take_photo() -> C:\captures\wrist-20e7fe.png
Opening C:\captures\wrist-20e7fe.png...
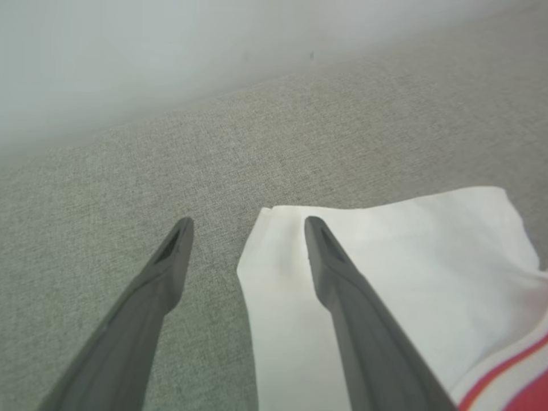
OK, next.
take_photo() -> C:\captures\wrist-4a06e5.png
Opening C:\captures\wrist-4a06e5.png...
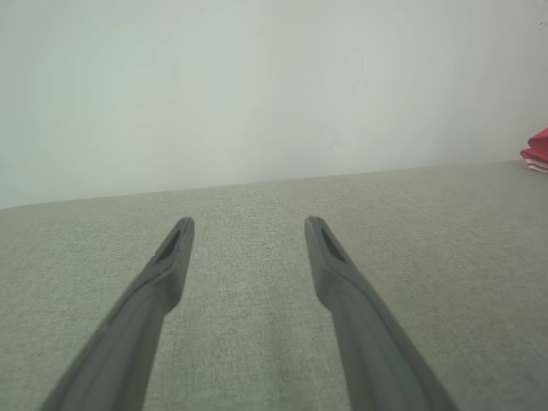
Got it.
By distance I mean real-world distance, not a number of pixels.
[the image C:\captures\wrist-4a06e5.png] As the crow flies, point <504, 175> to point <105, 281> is 19.5 inches.
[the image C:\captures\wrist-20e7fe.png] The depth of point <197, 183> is 6.4 inches.
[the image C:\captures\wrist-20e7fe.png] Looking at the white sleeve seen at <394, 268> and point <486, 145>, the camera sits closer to the white sleeve seen at <394, 268>.
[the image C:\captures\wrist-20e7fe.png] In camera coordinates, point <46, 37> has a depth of 8.6 inches.
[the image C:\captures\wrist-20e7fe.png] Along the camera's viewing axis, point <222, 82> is 13.4 inches out.
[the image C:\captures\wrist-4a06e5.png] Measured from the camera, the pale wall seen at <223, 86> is 17.7 inches away.
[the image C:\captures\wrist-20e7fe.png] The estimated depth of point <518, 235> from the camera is 5.7 inches.
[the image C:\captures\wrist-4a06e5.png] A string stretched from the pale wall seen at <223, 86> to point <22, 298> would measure 15.5 inches.
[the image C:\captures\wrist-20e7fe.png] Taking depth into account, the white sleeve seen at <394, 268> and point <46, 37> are 13.0 inches apart.
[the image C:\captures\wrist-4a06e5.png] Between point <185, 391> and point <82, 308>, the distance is 3.9 inches.
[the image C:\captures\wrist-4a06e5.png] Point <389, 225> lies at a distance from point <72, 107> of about 19.2 inches.
